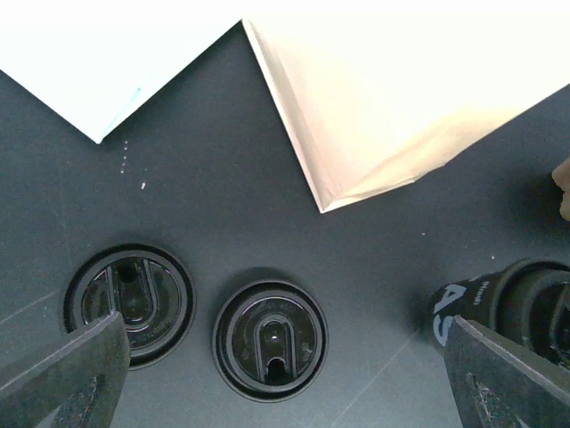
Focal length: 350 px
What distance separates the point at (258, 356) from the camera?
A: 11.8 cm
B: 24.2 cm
B
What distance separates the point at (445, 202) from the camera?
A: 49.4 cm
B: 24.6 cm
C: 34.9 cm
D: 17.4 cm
C
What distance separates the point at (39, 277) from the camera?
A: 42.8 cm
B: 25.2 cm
B
